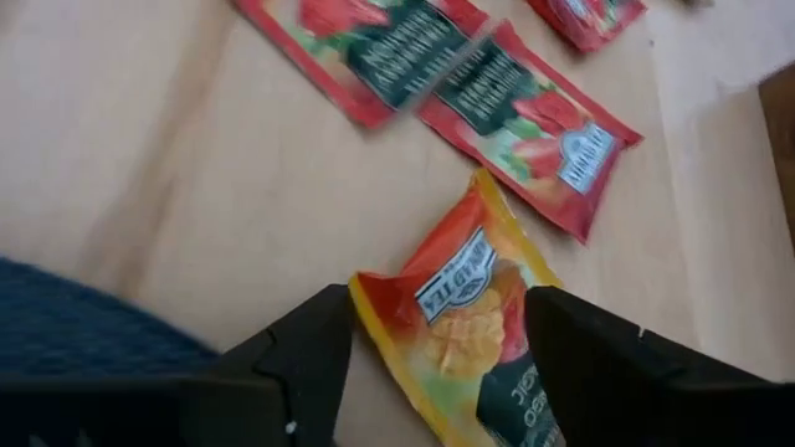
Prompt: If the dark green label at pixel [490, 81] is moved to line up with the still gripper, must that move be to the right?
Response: No

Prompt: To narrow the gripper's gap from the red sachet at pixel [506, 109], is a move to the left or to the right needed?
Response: Right

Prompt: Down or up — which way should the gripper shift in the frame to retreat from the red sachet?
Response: Down

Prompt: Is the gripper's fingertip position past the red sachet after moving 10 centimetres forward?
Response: Yes

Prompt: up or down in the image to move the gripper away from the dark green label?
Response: Down

